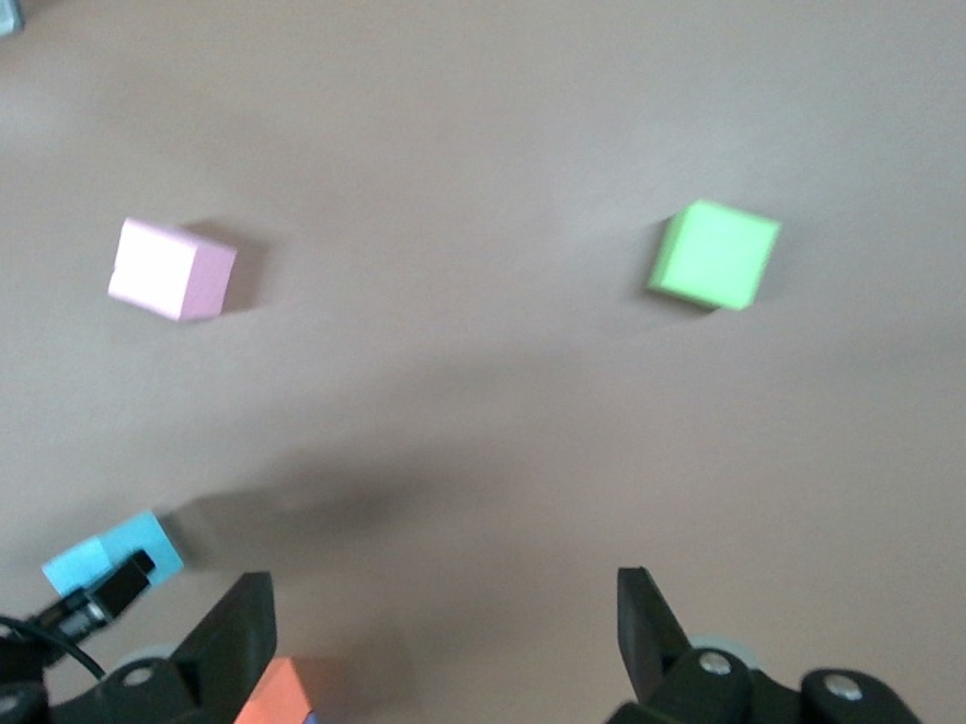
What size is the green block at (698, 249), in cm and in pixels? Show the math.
Real size ≈ 7.5 cm
Edges: (663, 239), (763, 270)
Size in pixels = sqrt((763 - 663)^2 + (270 - 239)^2) = 105 px
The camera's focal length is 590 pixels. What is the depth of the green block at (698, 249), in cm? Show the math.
Depth = focal length * real size / size in pixels = 590 * 7.5 / 105 = 42.1 cm
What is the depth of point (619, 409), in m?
0.49
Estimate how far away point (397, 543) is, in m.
0.53
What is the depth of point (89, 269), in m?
0.52
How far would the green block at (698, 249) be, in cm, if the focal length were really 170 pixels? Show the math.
Depth = focal length * real size / size in pixels = 170 * 7.5 / 105 = 12.1 cm
